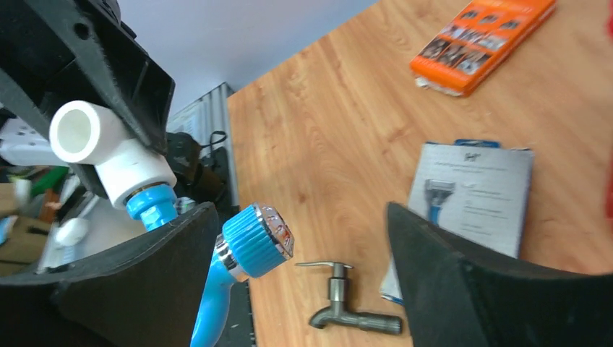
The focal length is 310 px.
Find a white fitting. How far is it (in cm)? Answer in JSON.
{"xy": [90, 139], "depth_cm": 16.4}
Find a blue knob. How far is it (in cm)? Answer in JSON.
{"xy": [256, 233], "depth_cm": 16.2}
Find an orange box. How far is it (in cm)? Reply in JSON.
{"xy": [492, 25], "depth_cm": 43.1}
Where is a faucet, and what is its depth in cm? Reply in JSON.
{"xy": [332, 314], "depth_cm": 35.8}
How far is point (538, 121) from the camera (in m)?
0.366
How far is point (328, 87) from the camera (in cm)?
57.1
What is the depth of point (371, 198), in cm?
42.6
